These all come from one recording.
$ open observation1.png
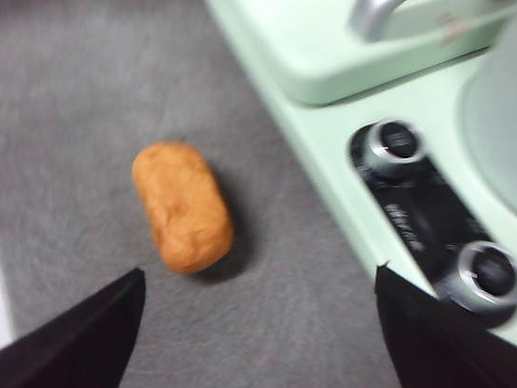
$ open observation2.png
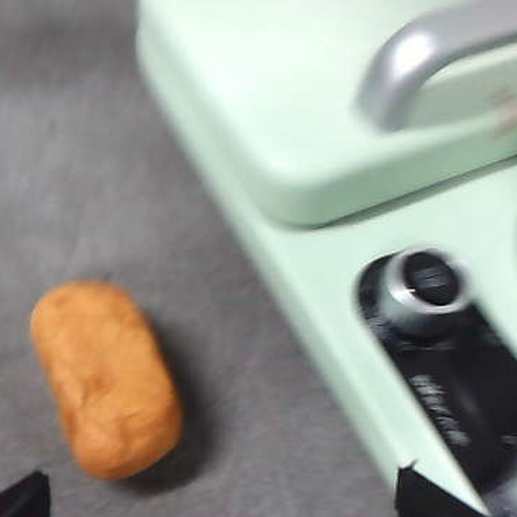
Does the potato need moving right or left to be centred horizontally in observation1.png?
right

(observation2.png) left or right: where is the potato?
left

